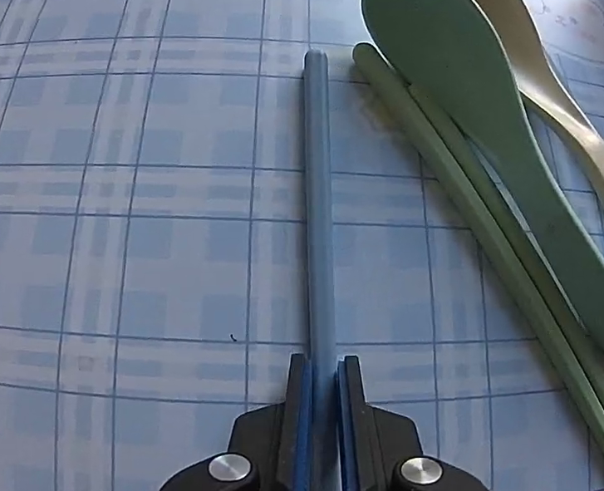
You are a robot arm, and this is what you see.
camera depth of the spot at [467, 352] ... 14 centimetres
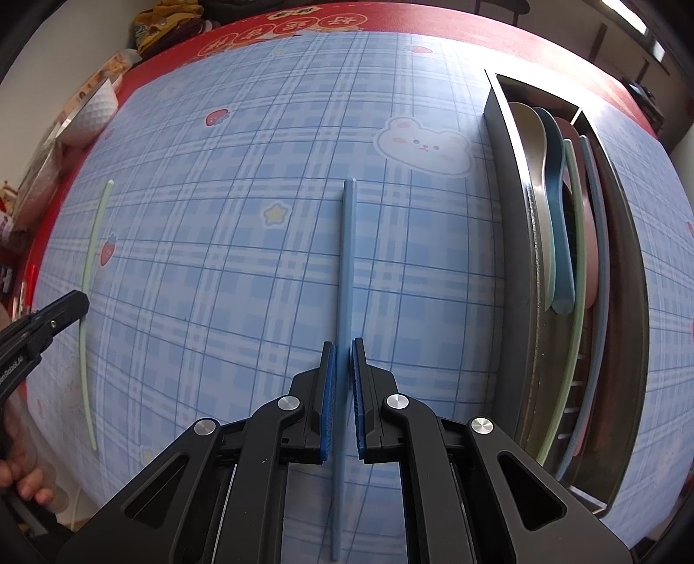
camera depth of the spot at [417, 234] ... 14 centimetres
